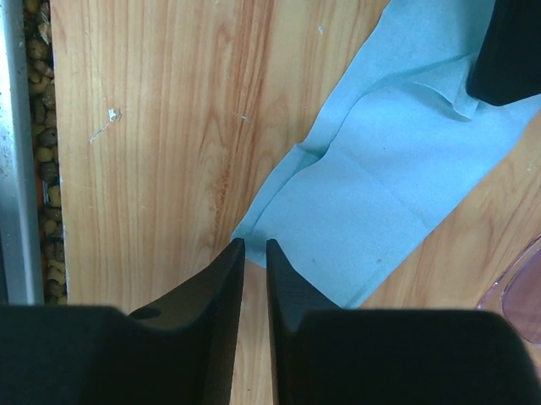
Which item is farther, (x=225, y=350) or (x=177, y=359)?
(x=225, y=350)

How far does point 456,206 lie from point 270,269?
0.314 ft

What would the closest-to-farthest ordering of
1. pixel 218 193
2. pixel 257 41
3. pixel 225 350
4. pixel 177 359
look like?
1. pixel 177 359
2. pixel 225 350
3. pixel 257 41
4. pixel 218 193

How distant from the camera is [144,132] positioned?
0.130m

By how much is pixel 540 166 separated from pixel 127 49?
16.9 cm

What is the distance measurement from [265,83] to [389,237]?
0.266 feet

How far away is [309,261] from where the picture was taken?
6.20 inches

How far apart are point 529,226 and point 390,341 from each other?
0.172m

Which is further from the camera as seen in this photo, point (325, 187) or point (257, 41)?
point (325, 187)

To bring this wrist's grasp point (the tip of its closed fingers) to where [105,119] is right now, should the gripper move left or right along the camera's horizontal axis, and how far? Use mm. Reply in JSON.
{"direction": "left", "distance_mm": 51}

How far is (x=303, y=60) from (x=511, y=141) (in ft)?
0.287

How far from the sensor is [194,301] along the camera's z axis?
0.272 feet

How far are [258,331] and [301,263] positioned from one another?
0.043 meters

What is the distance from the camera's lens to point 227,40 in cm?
12.0

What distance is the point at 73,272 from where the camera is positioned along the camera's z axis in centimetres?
14.9

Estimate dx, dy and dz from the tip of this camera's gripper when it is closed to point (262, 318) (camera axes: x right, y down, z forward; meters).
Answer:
(0.003, 0.036, 0.022)

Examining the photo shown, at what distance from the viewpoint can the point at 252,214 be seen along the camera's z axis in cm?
14.6

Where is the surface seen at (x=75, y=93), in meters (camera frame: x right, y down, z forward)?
(-0.066, -0.037, 0.121)

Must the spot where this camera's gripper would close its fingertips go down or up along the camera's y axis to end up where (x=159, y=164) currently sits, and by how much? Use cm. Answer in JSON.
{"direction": "up", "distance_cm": 3.3}

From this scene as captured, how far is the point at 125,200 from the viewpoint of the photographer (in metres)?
0.139

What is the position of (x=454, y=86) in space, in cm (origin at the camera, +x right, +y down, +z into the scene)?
(6.4, -4.0, 12.6)

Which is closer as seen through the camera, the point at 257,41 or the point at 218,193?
the point at 257,41

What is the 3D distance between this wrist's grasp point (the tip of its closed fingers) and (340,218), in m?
0.038

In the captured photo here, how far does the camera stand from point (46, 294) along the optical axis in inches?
6.56

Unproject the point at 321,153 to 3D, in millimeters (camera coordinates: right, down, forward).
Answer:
(19, -18, 137)

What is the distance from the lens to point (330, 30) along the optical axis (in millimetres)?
122

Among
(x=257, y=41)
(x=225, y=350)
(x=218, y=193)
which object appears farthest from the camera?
(x=218, y=193)
